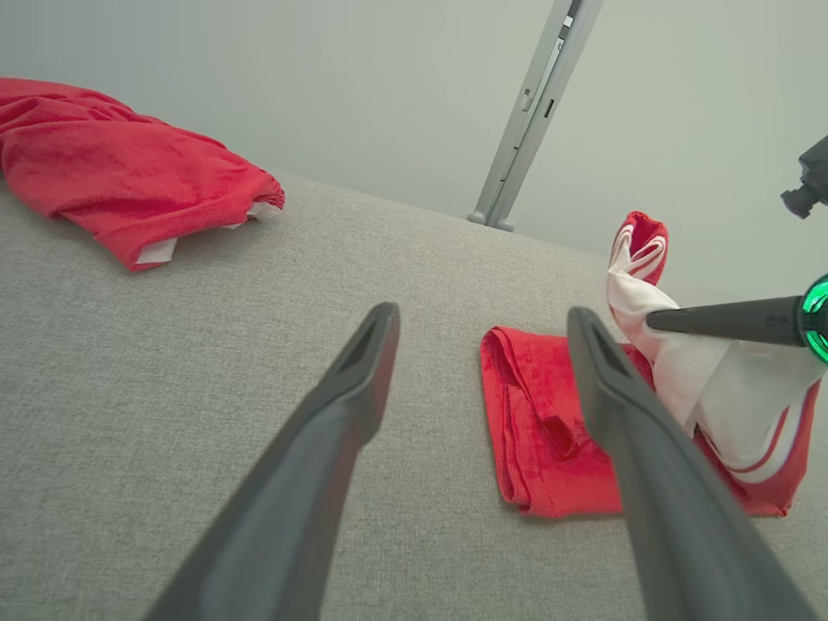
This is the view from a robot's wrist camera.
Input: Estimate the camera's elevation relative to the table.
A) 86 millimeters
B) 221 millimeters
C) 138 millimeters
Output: B
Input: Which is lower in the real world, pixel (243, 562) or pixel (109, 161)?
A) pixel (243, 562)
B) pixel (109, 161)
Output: B
